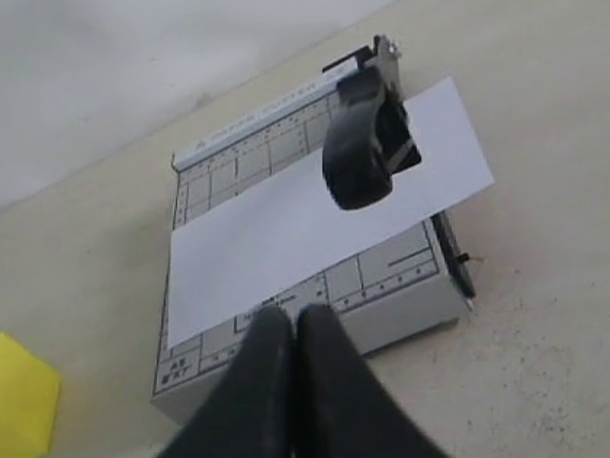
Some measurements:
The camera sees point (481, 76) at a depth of 49.6 cm.
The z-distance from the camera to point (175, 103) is 69.1 cm.
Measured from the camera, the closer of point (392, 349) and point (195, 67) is point (392, 349).
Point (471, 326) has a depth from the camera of 36.9 cm.
